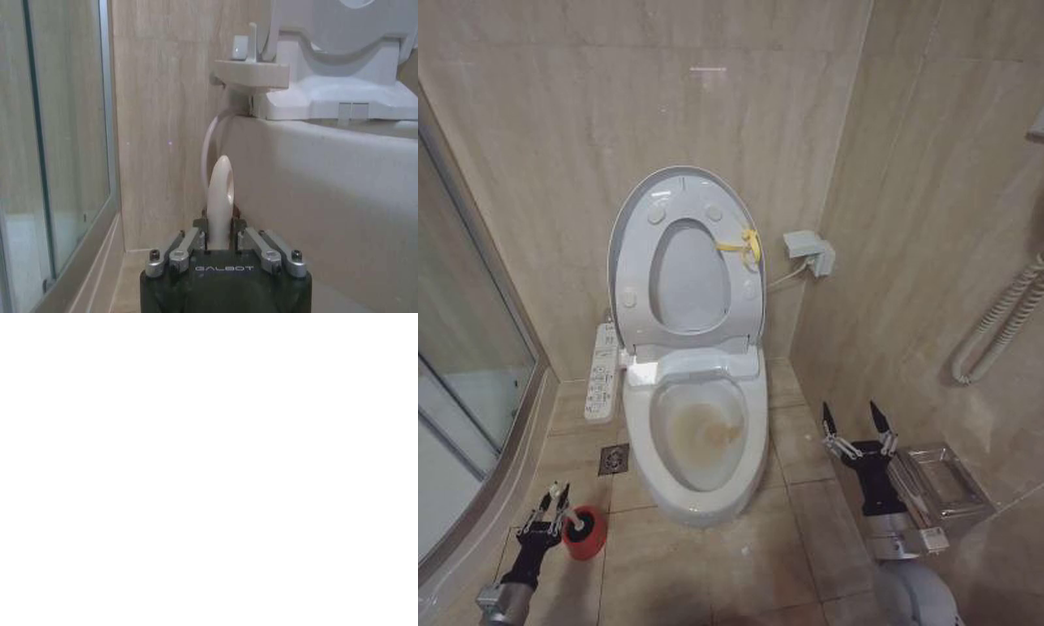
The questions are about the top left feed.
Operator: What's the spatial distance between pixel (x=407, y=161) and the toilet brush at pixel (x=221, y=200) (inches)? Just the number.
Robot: 8.1
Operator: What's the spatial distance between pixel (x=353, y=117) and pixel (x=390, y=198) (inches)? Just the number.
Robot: 11.0
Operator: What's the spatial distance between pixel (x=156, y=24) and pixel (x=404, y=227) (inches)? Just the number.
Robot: 28.9
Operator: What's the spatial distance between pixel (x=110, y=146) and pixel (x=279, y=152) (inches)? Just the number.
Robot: 21.6
